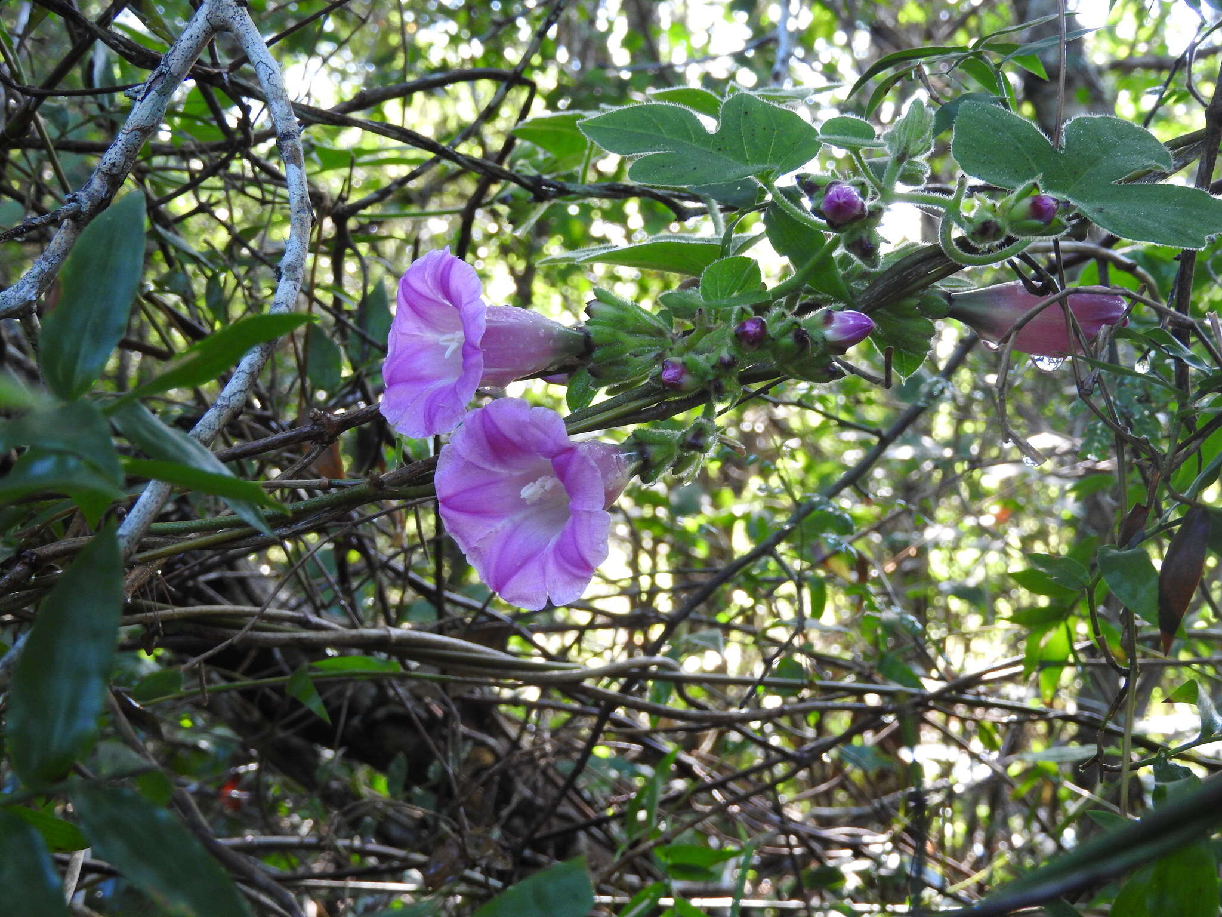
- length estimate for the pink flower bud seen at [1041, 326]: 46mm
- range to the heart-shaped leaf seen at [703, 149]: 312mm
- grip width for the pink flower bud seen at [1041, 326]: 16mm
